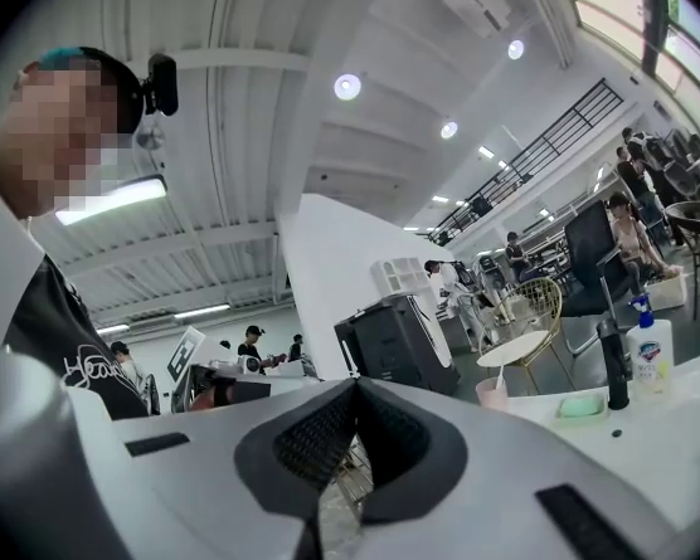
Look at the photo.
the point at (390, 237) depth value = 368 centimeters
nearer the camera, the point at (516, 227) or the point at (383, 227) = the point at (383, 227)
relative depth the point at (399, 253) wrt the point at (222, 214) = 162 centimeters
